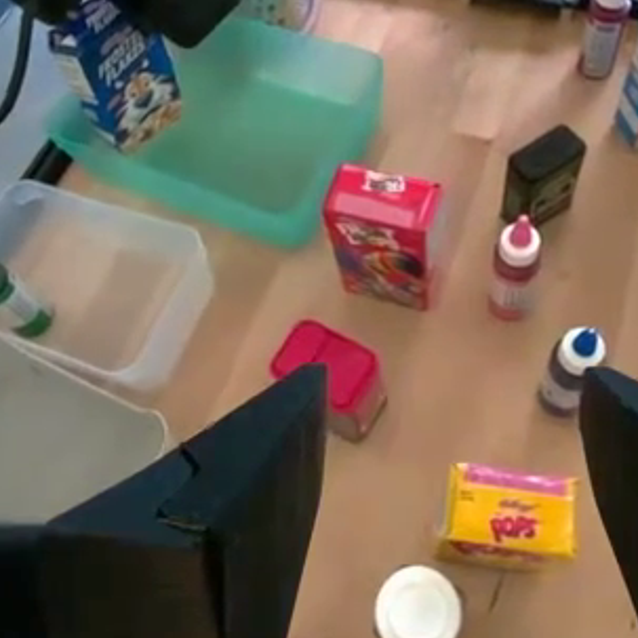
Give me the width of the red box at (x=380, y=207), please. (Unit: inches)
3.1 inches

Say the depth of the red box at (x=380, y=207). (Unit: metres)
0.454 metres

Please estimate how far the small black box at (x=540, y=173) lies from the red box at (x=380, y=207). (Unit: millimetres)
135 millimetres

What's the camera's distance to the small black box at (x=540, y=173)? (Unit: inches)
20.1 inches

